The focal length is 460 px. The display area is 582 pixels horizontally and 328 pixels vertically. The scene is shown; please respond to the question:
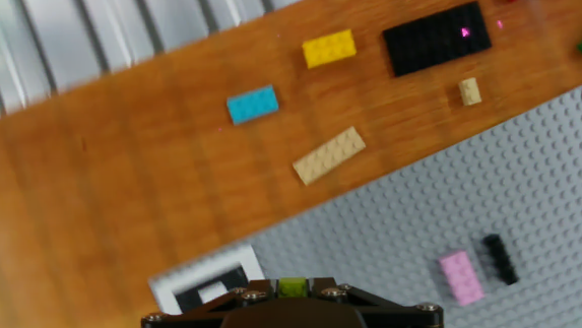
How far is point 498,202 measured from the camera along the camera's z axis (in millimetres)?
302

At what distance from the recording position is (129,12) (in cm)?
31.8

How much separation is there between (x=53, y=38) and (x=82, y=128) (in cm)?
6.6

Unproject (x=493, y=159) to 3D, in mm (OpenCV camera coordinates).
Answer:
(132, -3, 300)

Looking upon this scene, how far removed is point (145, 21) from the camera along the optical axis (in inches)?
12.48

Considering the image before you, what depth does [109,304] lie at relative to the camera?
0.32m

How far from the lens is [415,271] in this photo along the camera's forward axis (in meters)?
0.30

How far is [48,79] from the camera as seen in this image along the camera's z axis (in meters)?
0.32

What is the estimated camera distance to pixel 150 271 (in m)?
0.32

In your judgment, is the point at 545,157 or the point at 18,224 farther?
the point at 18,224

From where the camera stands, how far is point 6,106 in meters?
0.32

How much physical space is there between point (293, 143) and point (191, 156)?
0.07 m

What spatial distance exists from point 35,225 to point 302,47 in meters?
0.22

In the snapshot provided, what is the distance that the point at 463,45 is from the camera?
298 mm

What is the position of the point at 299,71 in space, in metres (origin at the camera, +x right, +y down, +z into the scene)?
(0.006, -0.062, 0.310)

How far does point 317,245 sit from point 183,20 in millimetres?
178

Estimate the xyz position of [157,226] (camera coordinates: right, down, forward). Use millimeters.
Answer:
(-92, 43, 317)

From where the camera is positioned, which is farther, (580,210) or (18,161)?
(18,161)

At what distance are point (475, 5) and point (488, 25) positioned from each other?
0.02m

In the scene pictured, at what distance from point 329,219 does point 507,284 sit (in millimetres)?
123
